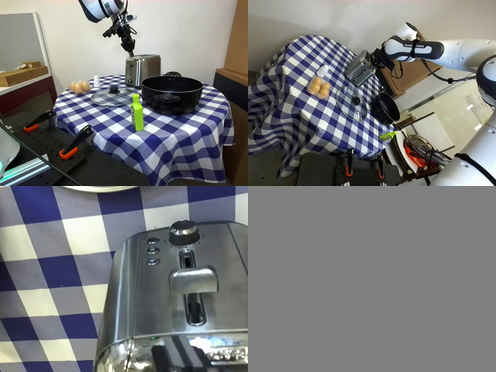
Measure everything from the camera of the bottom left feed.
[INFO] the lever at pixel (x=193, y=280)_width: 1.7 cm
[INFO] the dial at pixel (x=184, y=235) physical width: 2.4 cm
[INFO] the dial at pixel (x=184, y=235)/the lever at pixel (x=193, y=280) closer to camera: the lever
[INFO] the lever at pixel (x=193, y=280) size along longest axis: 3.0 cm
